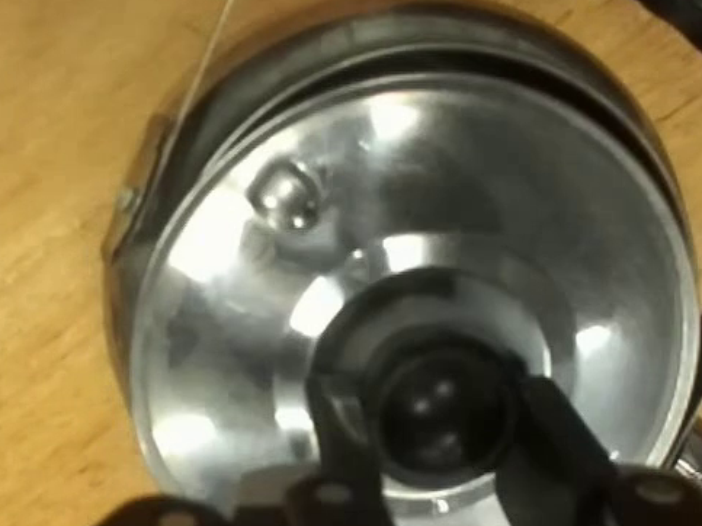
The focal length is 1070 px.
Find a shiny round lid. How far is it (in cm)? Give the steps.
Position in the image: (429, 205)
Endpoints: (135, 307), (689, 252)
Apparent span = √((689 - 135)² + (307 - 252)²) = 557 px
Actual span ≈ 8.9 cm
Distance from the camera = focal length · actual span / apparent span = 1070 · 8.9 / 557 = 17.1 cm
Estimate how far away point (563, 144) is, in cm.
16.5
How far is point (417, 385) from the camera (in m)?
0.160
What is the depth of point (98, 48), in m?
0.239
